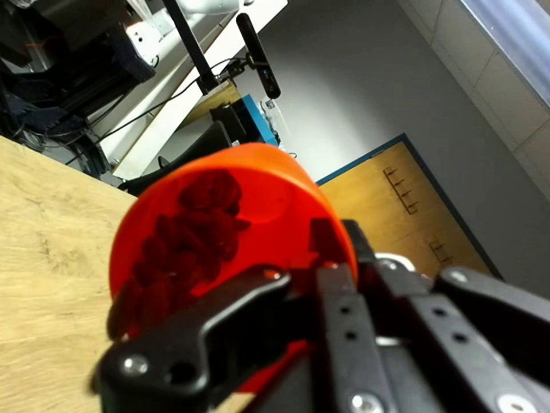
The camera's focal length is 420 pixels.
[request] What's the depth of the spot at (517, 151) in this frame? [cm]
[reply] 368.6 cm
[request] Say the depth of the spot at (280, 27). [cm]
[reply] 441.1 cm
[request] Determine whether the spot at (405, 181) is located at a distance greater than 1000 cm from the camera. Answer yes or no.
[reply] No
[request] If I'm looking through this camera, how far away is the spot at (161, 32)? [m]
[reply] 2.258 m
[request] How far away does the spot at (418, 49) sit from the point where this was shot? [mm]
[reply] 4150 mm
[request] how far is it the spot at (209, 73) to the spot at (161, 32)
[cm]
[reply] 164.8 cm
